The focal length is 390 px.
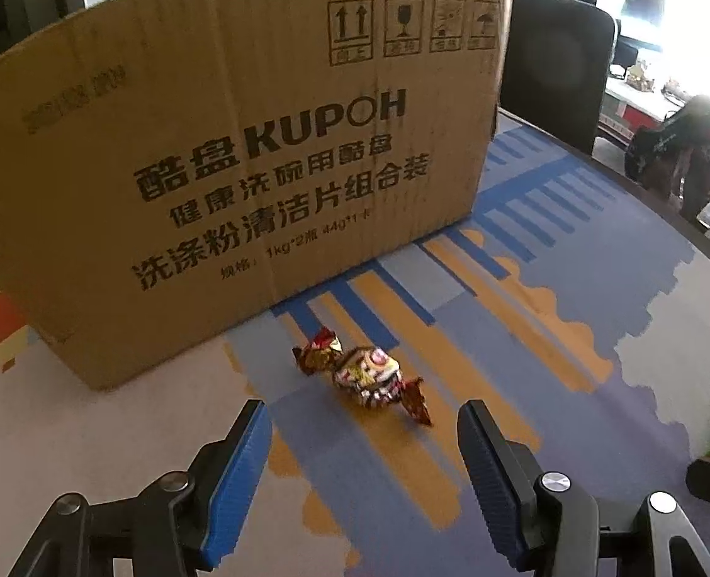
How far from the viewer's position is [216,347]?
174mm

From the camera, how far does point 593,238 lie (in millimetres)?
217

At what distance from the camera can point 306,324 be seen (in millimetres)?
182

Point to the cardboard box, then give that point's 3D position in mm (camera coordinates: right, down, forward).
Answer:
[218, 158], at (-45, -43, 117)

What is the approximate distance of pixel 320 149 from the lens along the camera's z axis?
0.136 meters

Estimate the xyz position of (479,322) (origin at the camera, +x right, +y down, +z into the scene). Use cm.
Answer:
(6.0, 1.6, 17.8)

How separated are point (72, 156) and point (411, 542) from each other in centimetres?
16.8

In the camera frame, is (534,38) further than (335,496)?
Yes

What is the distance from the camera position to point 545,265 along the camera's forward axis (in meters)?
0.202

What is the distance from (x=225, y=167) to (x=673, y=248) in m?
0.290

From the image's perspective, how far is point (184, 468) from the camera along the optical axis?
13.6 cm

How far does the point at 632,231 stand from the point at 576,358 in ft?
0.434

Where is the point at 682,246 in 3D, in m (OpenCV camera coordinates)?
(0.246, -0.036, 0.213)

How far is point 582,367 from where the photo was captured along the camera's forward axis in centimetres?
15.8

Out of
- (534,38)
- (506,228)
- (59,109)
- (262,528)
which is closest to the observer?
(59,109)

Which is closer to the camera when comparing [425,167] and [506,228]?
[425,167]

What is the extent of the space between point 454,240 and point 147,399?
0.182m

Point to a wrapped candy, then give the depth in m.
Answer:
(366, 379), 0.143 m

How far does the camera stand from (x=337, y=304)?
0.620 feet
